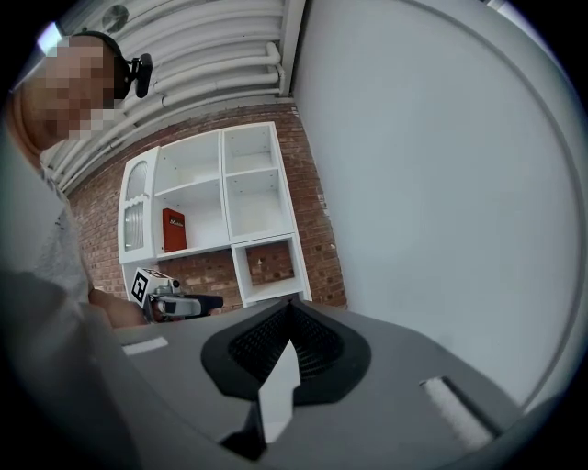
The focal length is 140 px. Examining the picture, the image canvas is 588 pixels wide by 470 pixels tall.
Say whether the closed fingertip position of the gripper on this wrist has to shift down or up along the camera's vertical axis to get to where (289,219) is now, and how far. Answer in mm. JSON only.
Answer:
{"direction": "up", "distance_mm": 114}

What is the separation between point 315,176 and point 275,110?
778 mm

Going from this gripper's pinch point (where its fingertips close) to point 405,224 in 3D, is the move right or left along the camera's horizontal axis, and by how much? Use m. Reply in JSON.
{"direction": "right", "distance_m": 0.373}

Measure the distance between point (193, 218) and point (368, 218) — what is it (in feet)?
3.261

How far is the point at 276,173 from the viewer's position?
2.174 ft

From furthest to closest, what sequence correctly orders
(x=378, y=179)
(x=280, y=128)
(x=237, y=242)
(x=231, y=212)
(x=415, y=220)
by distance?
1. (x=280, y=128)
2. (x=231, y=212)
3. (x=237, y=242)
4. (x=378, y=179)
5. (x=415, y=220)

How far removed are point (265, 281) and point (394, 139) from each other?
0.949 meters

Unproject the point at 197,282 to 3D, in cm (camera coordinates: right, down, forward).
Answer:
(-64.9, 32.4, 78.2)

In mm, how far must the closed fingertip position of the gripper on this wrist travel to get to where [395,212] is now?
493

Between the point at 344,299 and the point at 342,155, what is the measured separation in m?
0.938

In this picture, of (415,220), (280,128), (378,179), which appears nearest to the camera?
(415,220)

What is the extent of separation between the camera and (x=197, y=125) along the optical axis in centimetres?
89.7

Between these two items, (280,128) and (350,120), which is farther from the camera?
(280,128)

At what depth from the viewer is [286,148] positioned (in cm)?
98.4

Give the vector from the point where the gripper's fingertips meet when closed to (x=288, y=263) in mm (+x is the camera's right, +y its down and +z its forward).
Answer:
(-32, 146, 787)

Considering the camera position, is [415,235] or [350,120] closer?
[415,235]

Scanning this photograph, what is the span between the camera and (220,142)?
1.983ft

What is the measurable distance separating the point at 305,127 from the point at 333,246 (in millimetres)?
1014

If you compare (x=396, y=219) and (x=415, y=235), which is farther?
(x=396, y=219)

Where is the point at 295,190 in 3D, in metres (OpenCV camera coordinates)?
(0.003, -0.306, 0.956)

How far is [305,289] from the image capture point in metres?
0.584

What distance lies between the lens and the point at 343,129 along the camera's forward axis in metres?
0.577

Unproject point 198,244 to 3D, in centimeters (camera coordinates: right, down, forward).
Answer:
(-59.3, 6.8, 75.7)

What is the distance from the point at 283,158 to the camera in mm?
971

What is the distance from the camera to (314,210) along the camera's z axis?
3.155 feet

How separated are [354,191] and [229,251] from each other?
809 mm

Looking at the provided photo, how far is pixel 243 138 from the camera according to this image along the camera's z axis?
2.295ft
